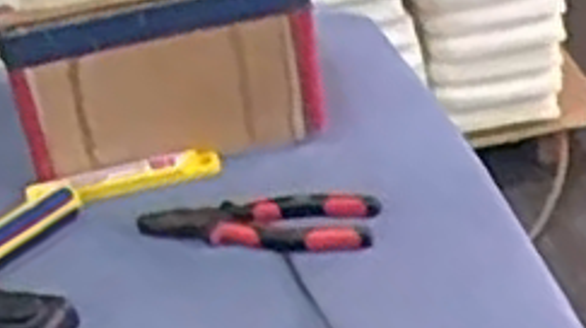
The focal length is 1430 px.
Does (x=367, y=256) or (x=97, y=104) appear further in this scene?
(x=97, y=104)

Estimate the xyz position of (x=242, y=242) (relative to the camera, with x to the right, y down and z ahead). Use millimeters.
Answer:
(-33, 50, 918)

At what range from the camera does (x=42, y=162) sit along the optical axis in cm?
97.8

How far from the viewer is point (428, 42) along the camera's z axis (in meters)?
2.12

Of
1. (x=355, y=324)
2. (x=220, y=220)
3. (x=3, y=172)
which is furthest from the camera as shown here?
(x=3, y=172)

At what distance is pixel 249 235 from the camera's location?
0.92 metres

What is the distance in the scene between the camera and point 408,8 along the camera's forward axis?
2.13 meters

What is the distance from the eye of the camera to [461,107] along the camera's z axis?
2156 millimetres

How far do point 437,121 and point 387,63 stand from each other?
8.5 cm

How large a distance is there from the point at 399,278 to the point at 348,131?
0.570ft

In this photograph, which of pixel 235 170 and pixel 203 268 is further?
pixel 235 170

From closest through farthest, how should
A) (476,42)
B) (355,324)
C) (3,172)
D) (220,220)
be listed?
(355,324) < (220,220) < (3,172) < (476,42)

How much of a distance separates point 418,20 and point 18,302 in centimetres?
130.8

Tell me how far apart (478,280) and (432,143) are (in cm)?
13.3

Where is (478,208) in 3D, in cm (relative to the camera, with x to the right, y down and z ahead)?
(12.0, 2.9, 91.9)

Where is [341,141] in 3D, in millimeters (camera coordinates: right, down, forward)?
(34, -16, 1010)

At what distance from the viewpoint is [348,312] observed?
851mm

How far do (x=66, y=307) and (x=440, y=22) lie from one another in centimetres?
132.4

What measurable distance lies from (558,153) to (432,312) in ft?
4.82

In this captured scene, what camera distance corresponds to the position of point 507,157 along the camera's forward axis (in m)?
2.22

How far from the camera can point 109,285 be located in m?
0.89

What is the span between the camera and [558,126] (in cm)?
229.1
